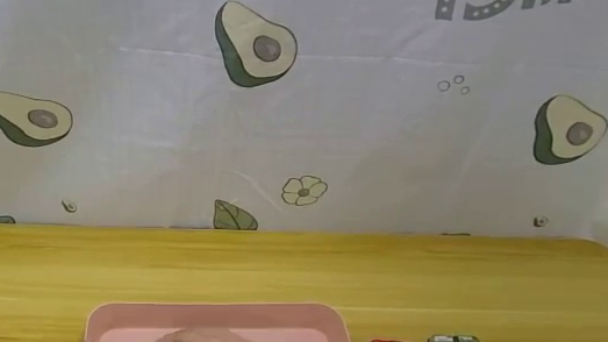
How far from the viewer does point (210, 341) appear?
456 millimetres

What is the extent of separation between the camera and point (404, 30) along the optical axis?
0.593 metres

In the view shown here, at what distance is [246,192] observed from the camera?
2.305 feet

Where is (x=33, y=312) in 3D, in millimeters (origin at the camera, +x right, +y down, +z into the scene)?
(-299, 176, 555)

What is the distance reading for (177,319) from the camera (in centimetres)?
58.1

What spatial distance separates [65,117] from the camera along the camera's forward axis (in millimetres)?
601

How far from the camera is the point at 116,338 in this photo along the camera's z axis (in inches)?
21.51

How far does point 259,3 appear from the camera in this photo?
0.546 meters

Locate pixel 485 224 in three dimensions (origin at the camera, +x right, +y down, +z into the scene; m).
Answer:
(0.233, 0.080, 0.779)

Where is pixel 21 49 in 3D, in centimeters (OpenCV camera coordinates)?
(-28.8, -14.1, 52.0)

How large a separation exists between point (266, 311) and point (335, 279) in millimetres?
107

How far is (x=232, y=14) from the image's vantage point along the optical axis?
0.546m

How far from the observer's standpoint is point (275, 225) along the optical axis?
739 millimetres
